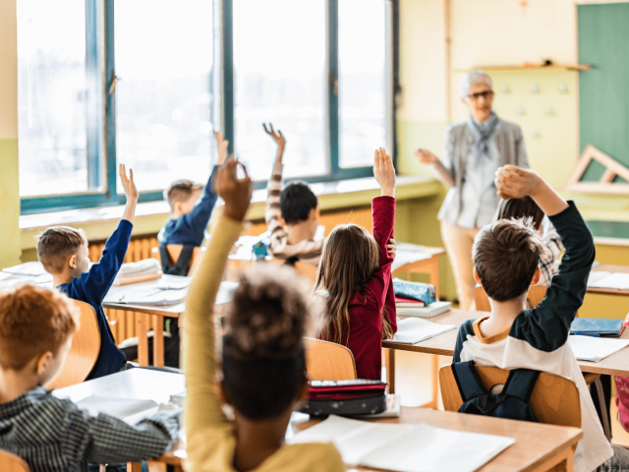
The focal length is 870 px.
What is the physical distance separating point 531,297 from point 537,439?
68.2 inches

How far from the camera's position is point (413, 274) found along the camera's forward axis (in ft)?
21.5

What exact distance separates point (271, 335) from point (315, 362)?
1190mm

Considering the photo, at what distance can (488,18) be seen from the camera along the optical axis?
6158 mm

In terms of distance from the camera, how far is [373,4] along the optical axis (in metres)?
6.63

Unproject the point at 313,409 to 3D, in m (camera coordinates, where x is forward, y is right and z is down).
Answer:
(1.85, 0.00, 0.37)

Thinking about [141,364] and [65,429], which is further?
[141,364]

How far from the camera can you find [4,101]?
400cm

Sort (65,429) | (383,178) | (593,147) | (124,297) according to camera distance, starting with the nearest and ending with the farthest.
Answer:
(65,429) → (383,178) → (124,297) → (593,147)

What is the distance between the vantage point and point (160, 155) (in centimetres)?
514

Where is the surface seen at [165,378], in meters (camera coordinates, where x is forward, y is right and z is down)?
(2.27, -0.39, 0.37)

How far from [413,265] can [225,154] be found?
1.13m

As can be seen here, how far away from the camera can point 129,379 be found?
2267 mm

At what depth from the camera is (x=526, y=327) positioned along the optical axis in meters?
1.90

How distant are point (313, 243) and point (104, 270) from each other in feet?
4.26

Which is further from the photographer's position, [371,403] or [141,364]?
[141,364]

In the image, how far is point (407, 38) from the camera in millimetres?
6724

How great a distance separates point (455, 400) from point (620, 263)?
3.73 meters

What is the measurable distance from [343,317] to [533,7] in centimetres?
408

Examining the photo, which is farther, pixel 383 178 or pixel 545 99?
pixel 545 99

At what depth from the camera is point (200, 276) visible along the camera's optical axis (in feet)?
4.26

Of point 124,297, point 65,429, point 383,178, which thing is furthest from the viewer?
point 124,297

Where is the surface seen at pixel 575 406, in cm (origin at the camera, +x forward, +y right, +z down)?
(181, 55, 36)
